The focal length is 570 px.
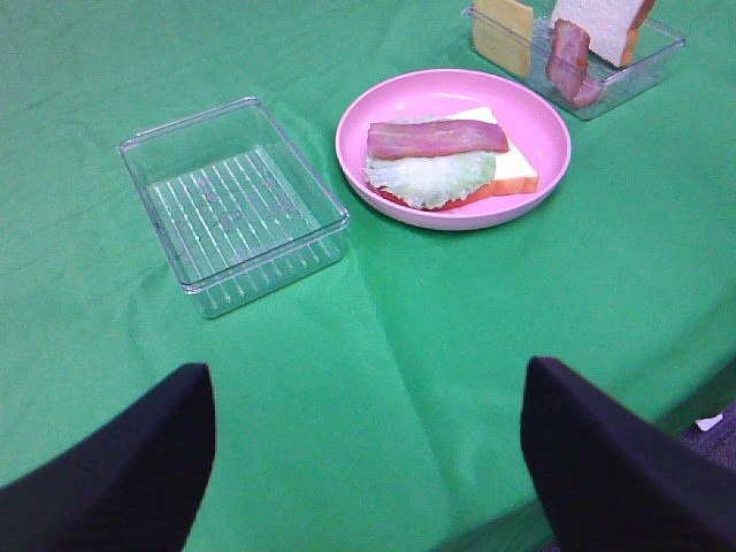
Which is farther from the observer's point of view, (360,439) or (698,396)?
(698,396)

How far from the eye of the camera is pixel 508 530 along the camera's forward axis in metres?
0.35

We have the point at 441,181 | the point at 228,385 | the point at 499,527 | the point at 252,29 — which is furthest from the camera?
the point at 252,29

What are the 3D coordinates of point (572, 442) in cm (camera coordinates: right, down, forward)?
(3.5, 3.2, 9.7)

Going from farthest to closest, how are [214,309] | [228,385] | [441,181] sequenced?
[441,181]
[214,309]
[228,385]

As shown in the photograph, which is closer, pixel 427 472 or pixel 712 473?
pixel 712 473

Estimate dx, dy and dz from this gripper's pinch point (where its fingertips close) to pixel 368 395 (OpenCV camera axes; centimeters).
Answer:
(0.2, 6.6, 26.4)

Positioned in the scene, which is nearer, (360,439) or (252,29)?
(360,439)

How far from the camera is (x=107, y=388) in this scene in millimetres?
395

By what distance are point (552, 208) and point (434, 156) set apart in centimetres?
11.2

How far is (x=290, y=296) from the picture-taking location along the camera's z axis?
441 millimetres

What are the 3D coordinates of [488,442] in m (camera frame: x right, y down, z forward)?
(0.078, 0.121, 0.362)

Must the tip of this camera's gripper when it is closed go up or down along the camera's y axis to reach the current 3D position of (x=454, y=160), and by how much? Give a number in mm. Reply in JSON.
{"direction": "up", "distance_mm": 111}

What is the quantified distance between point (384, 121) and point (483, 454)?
1.096 ft

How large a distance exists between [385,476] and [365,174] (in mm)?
258

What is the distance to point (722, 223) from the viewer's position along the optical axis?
476mm

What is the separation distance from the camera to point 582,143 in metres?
0.55

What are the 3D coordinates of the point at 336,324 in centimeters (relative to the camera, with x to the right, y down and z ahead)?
(-2.2, 5.5, 42.3)

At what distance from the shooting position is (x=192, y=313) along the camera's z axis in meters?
0.43

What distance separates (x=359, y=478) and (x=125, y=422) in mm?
284

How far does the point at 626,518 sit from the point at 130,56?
2.404 feet

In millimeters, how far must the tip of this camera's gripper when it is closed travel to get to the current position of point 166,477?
43

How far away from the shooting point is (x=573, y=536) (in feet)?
0.32

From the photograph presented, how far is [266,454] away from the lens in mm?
361

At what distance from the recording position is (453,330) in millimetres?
416

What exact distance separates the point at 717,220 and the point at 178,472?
505mm

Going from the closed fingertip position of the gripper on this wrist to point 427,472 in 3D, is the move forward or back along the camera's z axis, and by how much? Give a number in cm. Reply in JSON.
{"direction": "forward", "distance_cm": 23.0}
